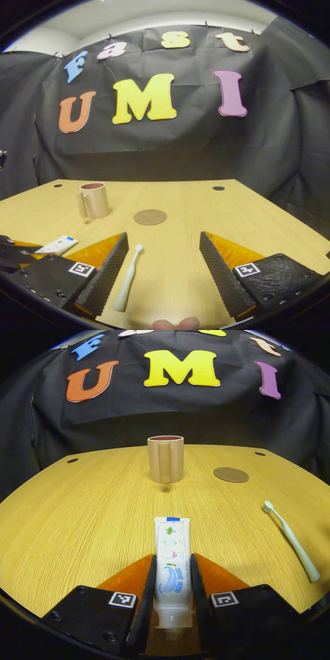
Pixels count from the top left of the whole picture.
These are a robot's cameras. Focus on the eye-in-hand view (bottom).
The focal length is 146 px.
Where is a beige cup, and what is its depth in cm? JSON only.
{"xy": [165, 459], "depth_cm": 25.6}
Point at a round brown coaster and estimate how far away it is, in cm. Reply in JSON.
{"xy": [231, 474], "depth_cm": 33.1}
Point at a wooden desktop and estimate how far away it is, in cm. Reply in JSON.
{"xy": [75, 513], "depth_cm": 21.1}
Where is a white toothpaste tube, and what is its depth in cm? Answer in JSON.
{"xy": [171, 559], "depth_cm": 12.6}
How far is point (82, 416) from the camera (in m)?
0.522
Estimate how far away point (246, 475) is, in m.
0.332
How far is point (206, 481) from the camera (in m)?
0.305
